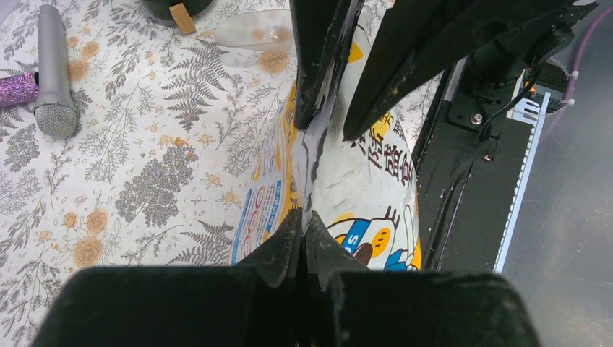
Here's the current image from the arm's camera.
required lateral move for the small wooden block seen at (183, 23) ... left
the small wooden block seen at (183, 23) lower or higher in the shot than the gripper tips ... higher
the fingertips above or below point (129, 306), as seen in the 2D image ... above
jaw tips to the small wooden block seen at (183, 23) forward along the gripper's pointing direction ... 393 millimetres
